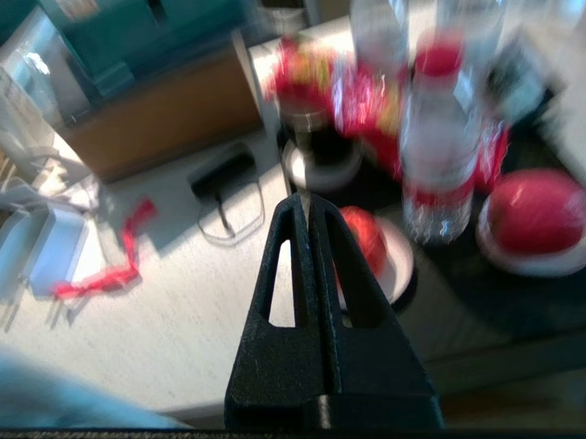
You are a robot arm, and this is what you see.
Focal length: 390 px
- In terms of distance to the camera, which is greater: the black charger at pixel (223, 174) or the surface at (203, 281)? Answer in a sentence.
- Of the pair the black charger at pixel (223, 174) and the surface at (203, 281), the one farther out is the black charger at pixel (223, 174).
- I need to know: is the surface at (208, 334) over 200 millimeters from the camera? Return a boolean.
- True
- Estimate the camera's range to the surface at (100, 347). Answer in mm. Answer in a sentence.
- In camera coordinates, the surface at (100, 347) has a depth of 428 millimeters.
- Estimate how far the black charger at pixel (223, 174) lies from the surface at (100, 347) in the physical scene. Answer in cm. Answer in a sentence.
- The segment joining the surface at (100, 347) and the black charger at pixel (223, 174) has a length of 26.3 centimeters.
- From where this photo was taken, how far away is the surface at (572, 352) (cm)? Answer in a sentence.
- The surface at (572, 352) appears at a camera distance of 34.5 centimeters.
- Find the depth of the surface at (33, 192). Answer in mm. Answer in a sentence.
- Measured from the camera, the surface at (33, 192) is 584 millimeters away.
